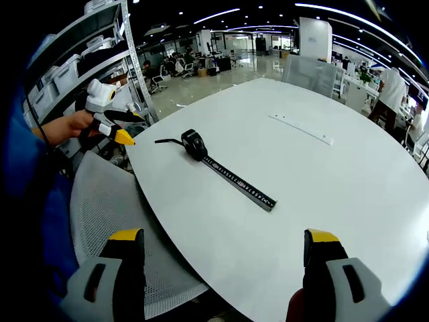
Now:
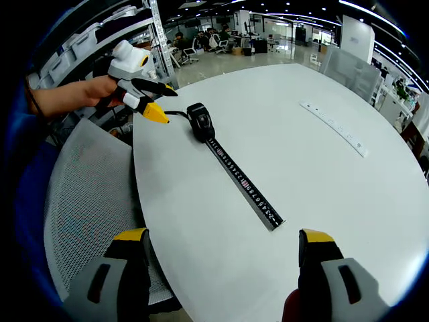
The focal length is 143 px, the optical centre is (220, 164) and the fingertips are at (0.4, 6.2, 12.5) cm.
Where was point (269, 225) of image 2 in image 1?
[266, 207]
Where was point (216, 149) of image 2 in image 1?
[211, 164]
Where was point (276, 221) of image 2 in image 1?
[271, 203]
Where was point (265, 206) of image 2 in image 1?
[260, 196]
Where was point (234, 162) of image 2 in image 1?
[228, 170]
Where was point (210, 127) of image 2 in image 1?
[203, 147]
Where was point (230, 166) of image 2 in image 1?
[226, 173]
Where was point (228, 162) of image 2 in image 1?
[223, 171]
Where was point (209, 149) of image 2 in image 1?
[205, 165]
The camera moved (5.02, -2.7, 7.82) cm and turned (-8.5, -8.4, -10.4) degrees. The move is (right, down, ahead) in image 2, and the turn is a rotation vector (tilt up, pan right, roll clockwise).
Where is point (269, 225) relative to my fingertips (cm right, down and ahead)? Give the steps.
Match in image 1: (266, 207)
Lens distortion: large, but it mostly cancels out here
With the camera's turn undone = (266, 207) rotated by (8.5, 8.4, 10.4) degrees = (281, 196)
Disparity in y = 196 - 225 = -29 px
Pixels from centre = 196 - 164 = 32 px
Depth = (focal length · move down - pixels from centre · move ahead) / disparity = (143 · (-2.7) - 32 · 7.82) / (-29) = (-386.1 - 250.24) / (-29) = -636.34 / (-29) = 21.9 cm
Right of the camera ≈ 8.4 cm
Down from the camera ≈ 10.5 cm
Offset = (right, down, depth) - fingertips = (8.4, 10.5, 21.9) - (0.4, 6.2, 12.5) = (8.0, 4.3, 9.4) cm
If I closed now, would that point be between the fingertips? no
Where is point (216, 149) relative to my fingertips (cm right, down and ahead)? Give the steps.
Match in image 1: (211, 164)
Lens distortion: small
With the camera's turn undone = (211, 164) rotated by (8.5, 8.4, 10.4) degrees = (234, 143)
Disparity in x = 234 - 216 = 18 px
Pixels from centre = 234 - 220 = 14 px
Depth = (focal length · move right - pixels from centre · move ahead) / disparity = (143 · 5.02 - 14 · 7.82) / 18 = (717.86 - 109.48) / 18 = 608.38 / 18 = 33.8 cm
Right of the camera ≈ -1.0 cm
Down from the camera ≈ -3.7 cm
Offset = (right, down, depth) - fingertips = (-1.0, -3.7, 33.8) - (0.4, 6.2, 12.5) = (-1.4, -9.9, 21.3) cm
If I closed now, would that point be between the fingertips? no
